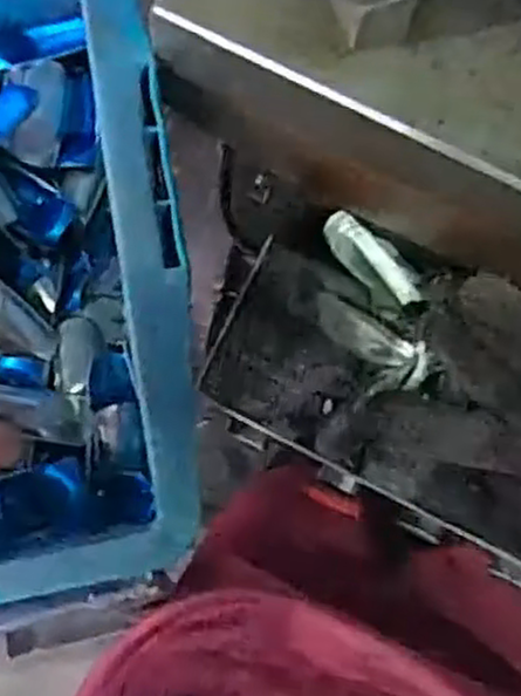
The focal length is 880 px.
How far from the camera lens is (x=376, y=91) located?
37.2 cm

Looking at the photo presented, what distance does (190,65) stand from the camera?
407 mm

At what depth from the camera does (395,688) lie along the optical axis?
54.4 centimetres

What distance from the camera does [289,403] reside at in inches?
19.22

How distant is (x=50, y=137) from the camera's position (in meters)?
0.540

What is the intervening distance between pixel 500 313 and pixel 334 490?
6.43 inches

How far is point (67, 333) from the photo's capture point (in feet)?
1.636

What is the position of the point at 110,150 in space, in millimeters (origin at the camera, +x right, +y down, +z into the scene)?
(-69, -91, 398)

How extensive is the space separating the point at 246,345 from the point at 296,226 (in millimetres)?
81

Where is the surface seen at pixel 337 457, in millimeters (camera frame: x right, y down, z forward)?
(42, 59, 487)

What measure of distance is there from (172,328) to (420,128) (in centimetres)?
13.8

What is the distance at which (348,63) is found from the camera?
14.65 inches

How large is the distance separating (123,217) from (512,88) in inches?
7.02

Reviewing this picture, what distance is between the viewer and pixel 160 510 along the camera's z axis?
37.6 centimetres

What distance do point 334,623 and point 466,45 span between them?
0.361 m

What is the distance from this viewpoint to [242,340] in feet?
1.602

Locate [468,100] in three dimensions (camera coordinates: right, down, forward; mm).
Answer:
(89, -106, 370)
